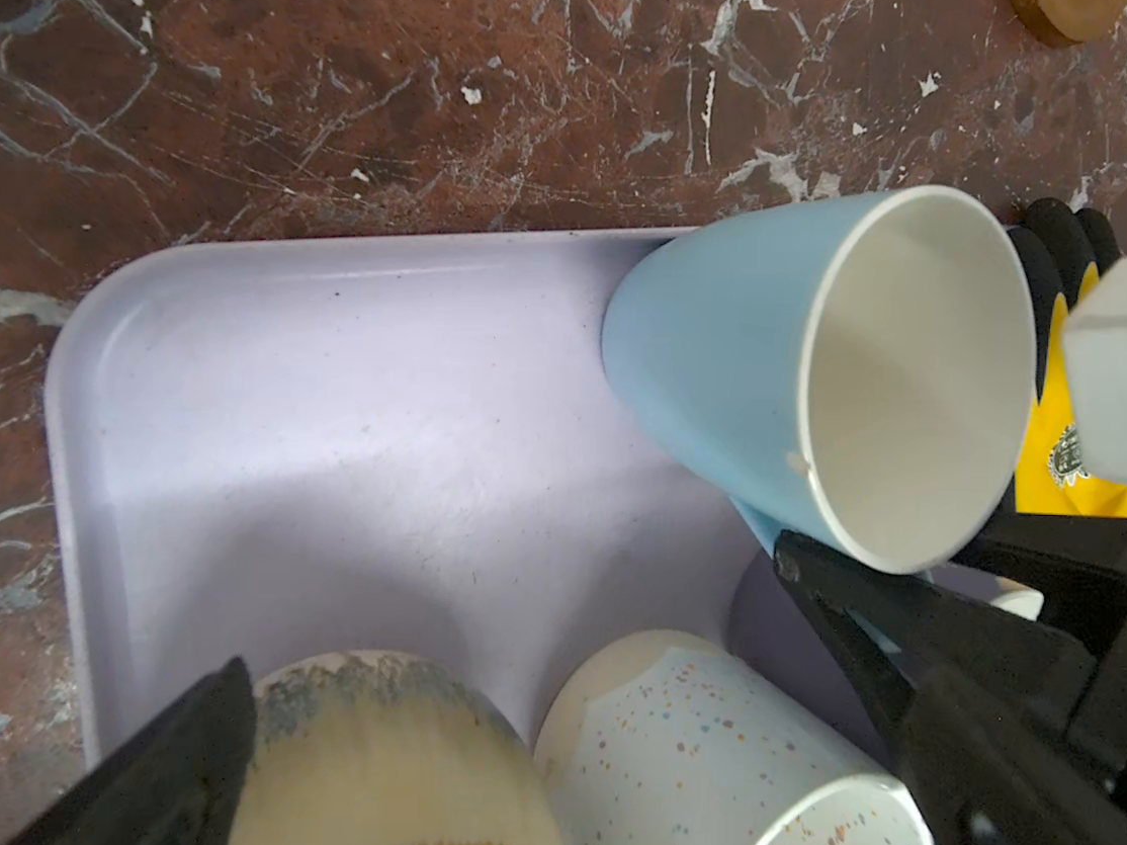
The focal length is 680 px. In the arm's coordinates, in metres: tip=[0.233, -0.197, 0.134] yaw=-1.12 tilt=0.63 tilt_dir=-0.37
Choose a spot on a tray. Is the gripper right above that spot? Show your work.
Tray: pixel (293, 454)
Going straight down, the gripper lands at: (372, 485)
Gap right in the image ≈ -0.022 m
Gap up in the image ≈ 0.010 m
Image right, in the arm's axes = (cos(yaw), sin(yaw)) = (cos(-1.12), sin(-1.12)) = (0.436, -0.900)
Image up, in the arm's axes = (-sin(yaw), cos(yaw)) = (0.900, 0.436)
Move = gap right · image right + gap up · image up = -0.022 · (0.436, -0.900) + 0.010 · (0.900, 0.436) = (-0.001, 0.024) m
Target = tip + move = (0.233, -0.197) + (-0.001, 0.024) = (0.232, -0.173) m
Distance to move = √((-0.001)² + 0.024²) = 0.024 m
Lined up (within 0.02 m)? 0.024 ≥ 0.02, so no
